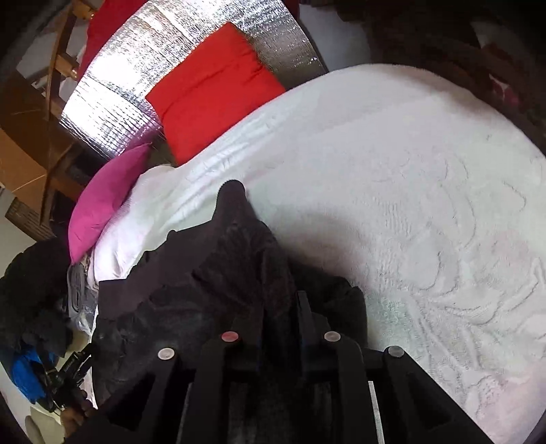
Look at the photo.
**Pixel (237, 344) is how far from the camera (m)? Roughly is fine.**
0.07 m

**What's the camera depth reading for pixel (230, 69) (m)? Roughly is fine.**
0.44 m

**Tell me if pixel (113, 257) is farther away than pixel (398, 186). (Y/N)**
Y

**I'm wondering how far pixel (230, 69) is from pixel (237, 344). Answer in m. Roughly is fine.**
0.65 m

